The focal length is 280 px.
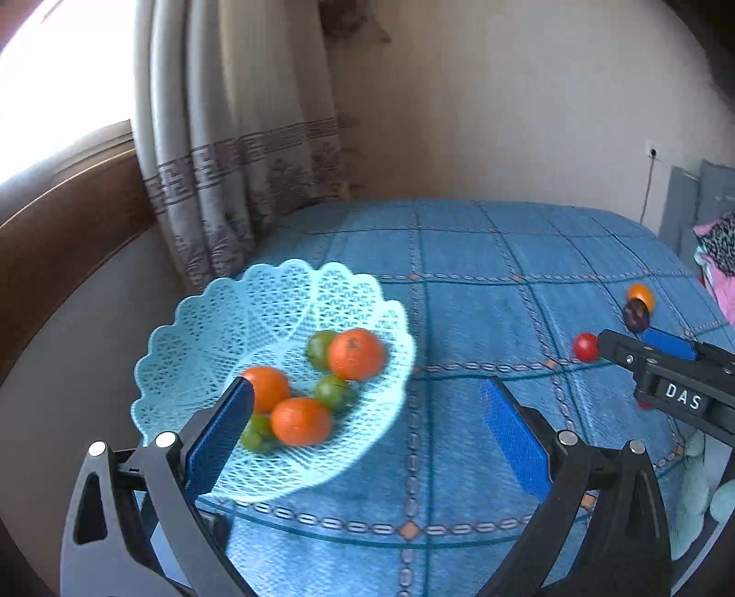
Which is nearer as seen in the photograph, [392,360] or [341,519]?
[341,519]

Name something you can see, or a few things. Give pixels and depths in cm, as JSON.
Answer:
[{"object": "pale blue lattice basket", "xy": [202, 322], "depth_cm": 23.8}]

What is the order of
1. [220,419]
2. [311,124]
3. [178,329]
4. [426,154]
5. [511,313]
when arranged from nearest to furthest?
[220,419]
[178,329]
[511,313]
[311,124]
[426,154]

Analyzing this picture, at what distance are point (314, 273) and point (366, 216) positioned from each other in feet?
0.812

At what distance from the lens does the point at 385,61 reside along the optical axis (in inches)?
31.47

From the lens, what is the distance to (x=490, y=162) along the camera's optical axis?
0.986 metres

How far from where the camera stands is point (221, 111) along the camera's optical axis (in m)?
0.272

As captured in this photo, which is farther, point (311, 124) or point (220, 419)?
point (311, 124)

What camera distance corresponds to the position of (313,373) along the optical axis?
0.227 m

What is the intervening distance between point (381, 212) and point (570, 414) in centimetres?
42.5

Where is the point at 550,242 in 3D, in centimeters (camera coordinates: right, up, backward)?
(28.4, 9.0, -36.3)

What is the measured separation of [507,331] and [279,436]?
21.6cm

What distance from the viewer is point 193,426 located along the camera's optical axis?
2.76 inches

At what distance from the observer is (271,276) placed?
0.267 meters

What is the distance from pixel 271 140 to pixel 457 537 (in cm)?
63.4

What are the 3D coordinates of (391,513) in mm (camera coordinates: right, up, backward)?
(16, -129, -137)

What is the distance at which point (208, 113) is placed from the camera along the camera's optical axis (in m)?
0.220

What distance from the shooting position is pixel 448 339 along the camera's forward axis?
0.245m
